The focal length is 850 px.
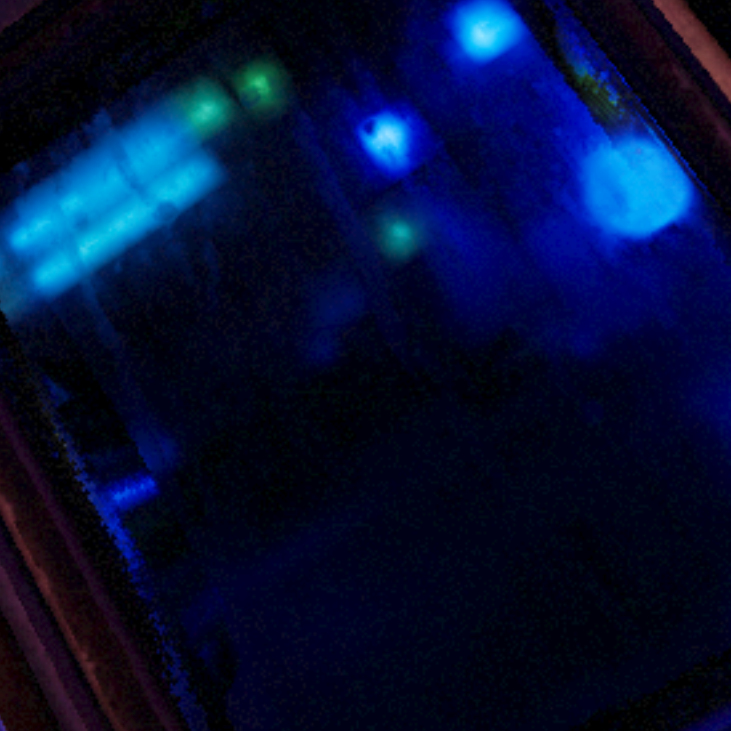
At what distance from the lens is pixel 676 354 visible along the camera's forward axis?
1073 mm

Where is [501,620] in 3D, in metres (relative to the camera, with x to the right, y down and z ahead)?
(0.16, 0.30, 1.10)

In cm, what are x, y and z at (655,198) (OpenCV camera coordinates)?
(36, -22, 107)

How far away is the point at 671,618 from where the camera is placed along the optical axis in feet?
3.55

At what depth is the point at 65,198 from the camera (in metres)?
1.15

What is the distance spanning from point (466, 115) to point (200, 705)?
834mm

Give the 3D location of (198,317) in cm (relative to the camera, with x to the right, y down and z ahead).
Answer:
(-23, -7, 113)

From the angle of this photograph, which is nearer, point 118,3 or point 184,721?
point 118,3

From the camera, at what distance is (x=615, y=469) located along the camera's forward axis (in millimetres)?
1084

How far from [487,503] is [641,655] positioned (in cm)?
24

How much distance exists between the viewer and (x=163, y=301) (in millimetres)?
1136

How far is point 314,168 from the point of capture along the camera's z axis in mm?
1111

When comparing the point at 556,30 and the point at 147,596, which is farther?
the point at 147,596

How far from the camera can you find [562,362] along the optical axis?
42.8 inches

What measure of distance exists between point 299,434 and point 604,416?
0.38 m

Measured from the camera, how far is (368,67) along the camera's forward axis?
1.10 meters

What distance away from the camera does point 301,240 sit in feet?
3.66

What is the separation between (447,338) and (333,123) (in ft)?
1.06

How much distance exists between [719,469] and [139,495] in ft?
2.38

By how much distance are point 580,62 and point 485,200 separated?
215 mm
